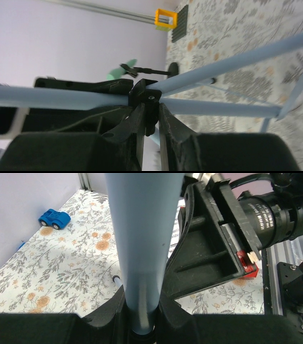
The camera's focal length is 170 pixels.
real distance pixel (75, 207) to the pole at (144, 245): 67.2 cm.
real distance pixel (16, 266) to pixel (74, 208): 28.3 cm.
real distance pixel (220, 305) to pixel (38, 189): 63.5 cm.
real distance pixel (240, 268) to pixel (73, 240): 51.4 cm.
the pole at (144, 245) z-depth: 6.2 cm.
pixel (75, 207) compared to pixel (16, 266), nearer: Pixel (16, 266).
